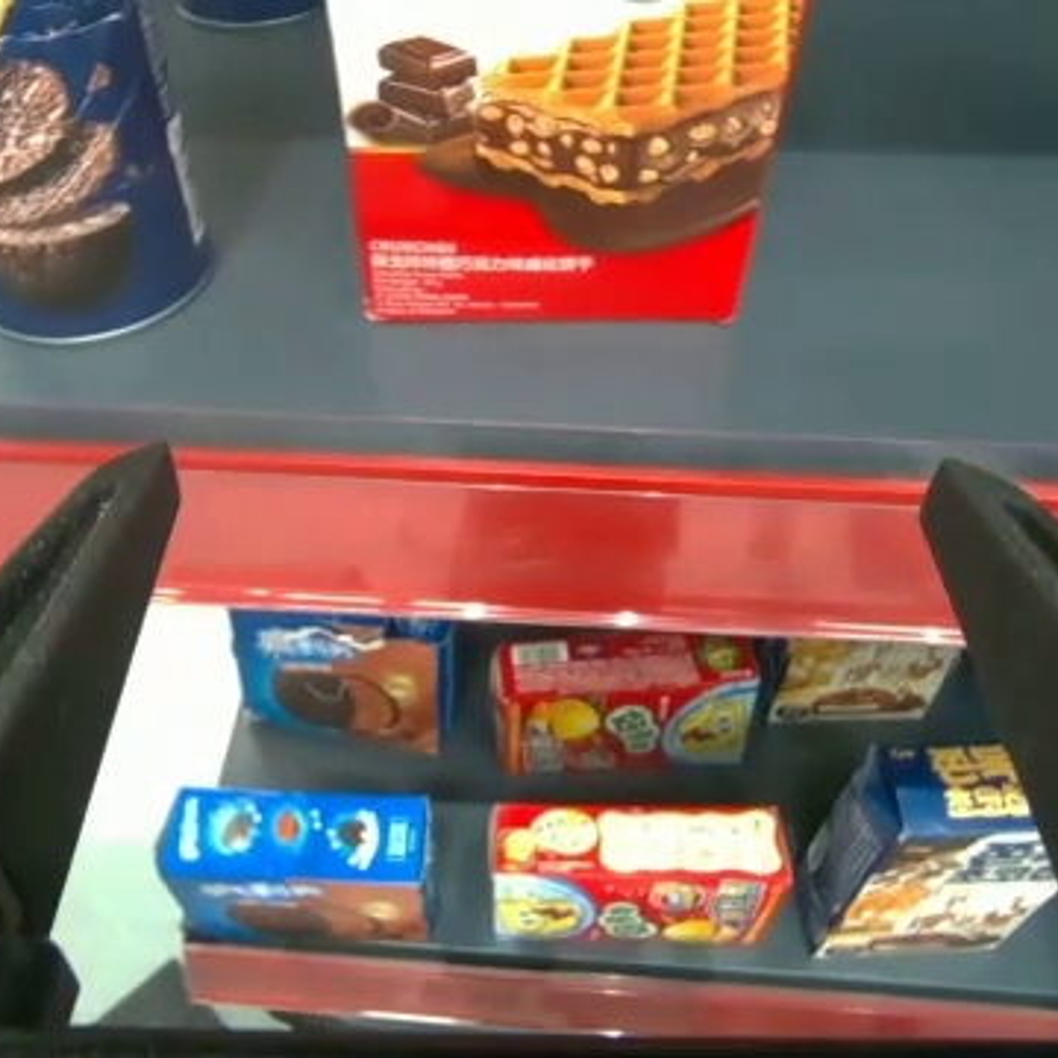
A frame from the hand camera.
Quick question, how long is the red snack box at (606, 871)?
roughly 146 mm
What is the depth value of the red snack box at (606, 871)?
roughly 476 mm
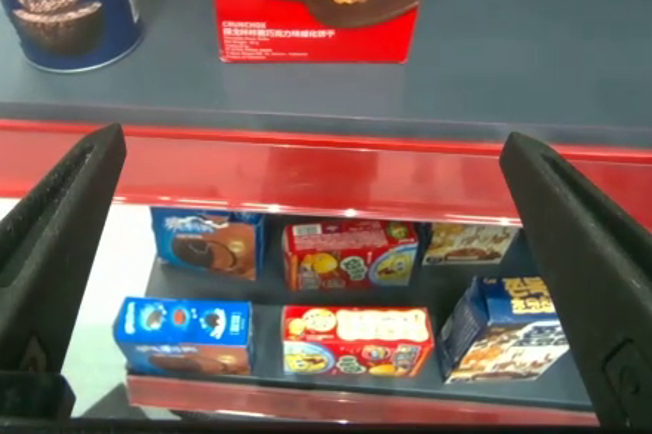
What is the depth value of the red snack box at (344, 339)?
roughly 475 mm
